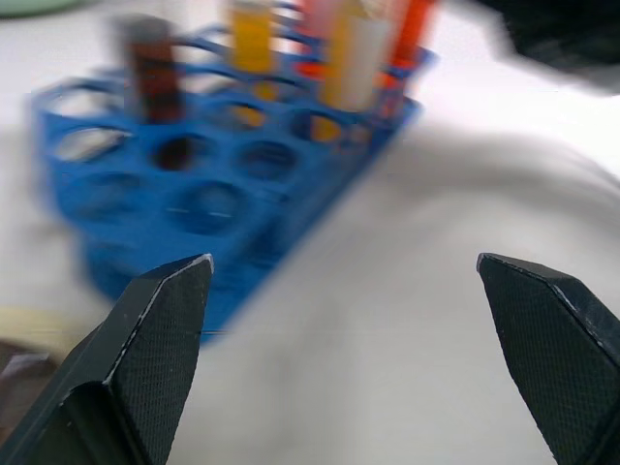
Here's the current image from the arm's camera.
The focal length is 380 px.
The spot at pixel (246, 45): how much farther than the spot at pixel (343, 307)?

42 millimeters.

So how far is the spot at pixel (279, 262) from the spot at pixel (222, 181)?

46 millimeters.

Give me the difference in range between the spot at pixel (279, 262) and the spot at pixel (222, 181), the first being farther.

23 millimeters.

Camera distance of the spot at pixel (419, 118)?

283 millimeters.

If I'm looking through this camera, how far away is the spot at pixel (315, 335)?

156 millimeters.

Is the spot at pixel (140, 226) more distant from the camera than 200 millimeters? Reply YES or NO.

NO.

